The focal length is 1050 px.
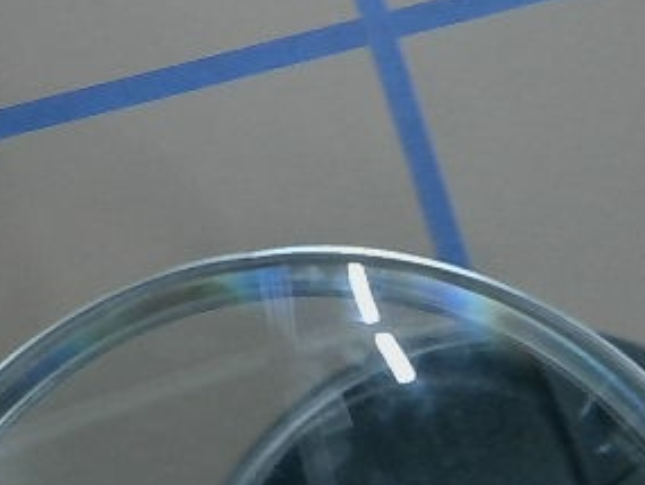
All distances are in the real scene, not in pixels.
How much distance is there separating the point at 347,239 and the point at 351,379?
0.103m

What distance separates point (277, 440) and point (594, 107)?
6.93 inches

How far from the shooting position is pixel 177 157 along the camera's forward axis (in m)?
0.343

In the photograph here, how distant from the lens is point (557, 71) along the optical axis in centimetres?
35.9

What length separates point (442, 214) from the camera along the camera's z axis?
13.75 inches

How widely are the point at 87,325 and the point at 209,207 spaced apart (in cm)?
13.0

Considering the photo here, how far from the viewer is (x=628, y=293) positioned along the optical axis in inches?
13.87

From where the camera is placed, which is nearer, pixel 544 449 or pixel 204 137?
pixel 544 449

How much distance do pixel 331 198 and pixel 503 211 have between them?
0.187 ft

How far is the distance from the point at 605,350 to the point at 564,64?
6.36 inches

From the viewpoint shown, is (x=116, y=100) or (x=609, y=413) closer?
(x=609, y=413)

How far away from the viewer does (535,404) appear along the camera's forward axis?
24.5 cm

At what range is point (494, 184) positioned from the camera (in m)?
0.352

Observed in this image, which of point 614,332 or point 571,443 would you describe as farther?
point 614,332

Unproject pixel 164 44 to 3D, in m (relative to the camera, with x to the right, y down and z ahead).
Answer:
(-0.053, -0.067, 0.347)

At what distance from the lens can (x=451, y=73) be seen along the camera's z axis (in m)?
0.356

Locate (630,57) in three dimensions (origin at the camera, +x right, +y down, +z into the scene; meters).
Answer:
(0.105, -0.063, 0.363)

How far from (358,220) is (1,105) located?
0.124 meters

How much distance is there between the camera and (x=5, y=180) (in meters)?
0.337

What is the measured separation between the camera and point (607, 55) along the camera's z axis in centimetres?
36.2

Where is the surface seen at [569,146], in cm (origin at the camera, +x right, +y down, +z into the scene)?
(8.2, -3.2, 35.6)
